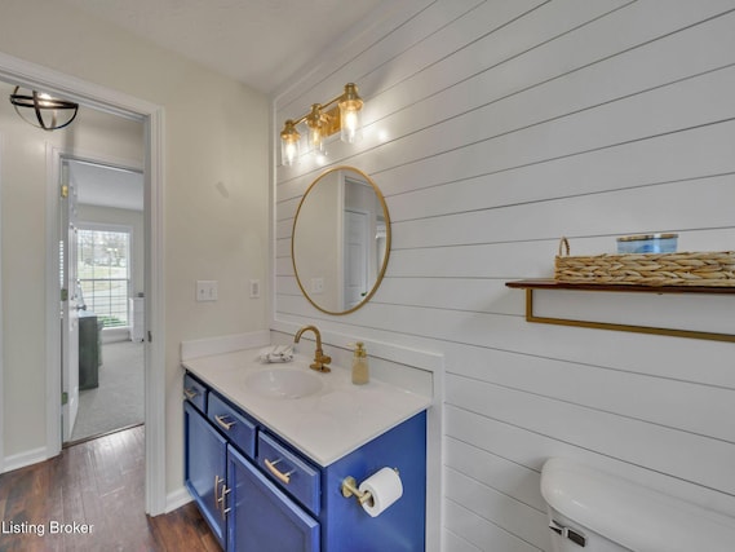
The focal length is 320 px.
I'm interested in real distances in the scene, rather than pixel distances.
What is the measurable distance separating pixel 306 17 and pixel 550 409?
72.9 inches

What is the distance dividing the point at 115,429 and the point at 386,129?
2.97 meters

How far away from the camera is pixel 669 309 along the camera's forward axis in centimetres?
77

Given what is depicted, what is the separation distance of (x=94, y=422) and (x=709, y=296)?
3716 mm

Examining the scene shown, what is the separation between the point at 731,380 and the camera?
2.31ft

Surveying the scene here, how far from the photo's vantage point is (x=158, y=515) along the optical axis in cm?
162

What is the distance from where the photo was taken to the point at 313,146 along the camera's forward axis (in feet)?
5.29

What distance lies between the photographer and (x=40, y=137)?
203 cm

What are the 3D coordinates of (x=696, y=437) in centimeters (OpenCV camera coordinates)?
(76, 37, 74)

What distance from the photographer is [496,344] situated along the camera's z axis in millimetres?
1045

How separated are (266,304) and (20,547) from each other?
156 cm

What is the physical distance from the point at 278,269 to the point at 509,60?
157 centimetres

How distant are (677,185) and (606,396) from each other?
55cm

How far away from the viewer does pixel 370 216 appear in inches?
56.2

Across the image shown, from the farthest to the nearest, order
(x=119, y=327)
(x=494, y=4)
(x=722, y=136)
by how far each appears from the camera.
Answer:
1. (x=119, y=327)
2. (x=494, y=4)
3. (x=722, y=136)

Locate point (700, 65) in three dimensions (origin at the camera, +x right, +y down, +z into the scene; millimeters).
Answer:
(760, -480, 732)

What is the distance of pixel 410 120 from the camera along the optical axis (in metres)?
1.28

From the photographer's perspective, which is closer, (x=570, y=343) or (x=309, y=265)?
(x=570, y=343)

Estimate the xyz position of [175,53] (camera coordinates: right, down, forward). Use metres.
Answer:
(-1.03, -1.19, 1.67)

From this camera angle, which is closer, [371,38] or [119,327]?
[371,38]

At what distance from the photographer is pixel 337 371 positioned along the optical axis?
153cm

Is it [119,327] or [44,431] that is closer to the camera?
[44,431]

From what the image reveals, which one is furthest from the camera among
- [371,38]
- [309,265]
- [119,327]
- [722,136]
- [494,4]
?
[119,327]
